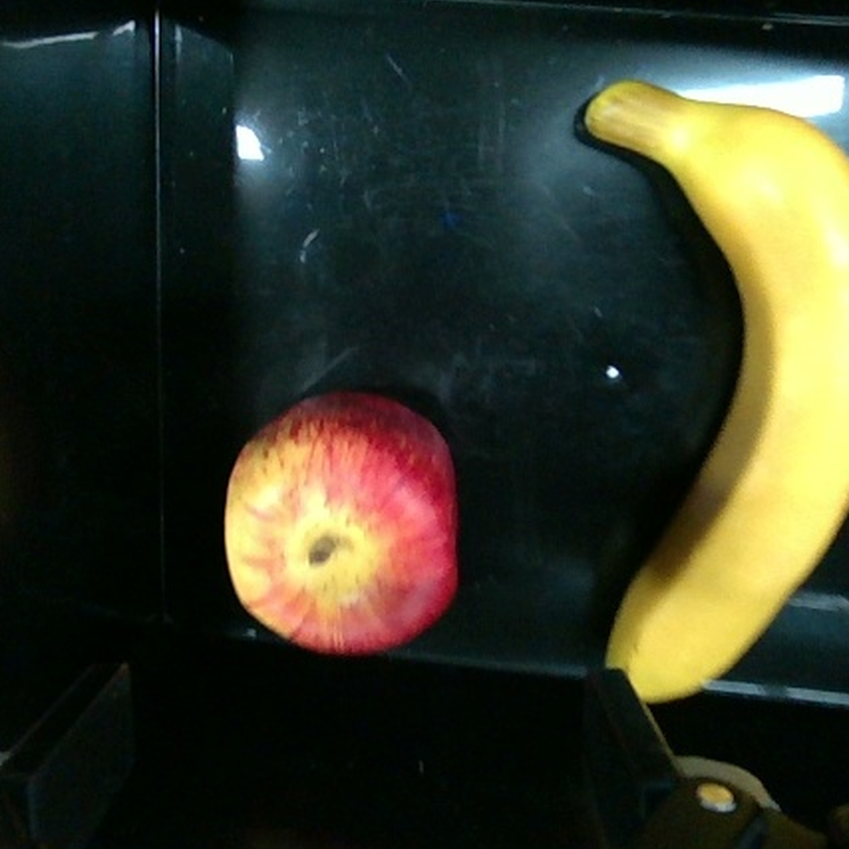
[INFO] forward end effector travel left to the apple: 0.037m
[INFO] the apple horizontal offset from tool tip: Left 0.006m
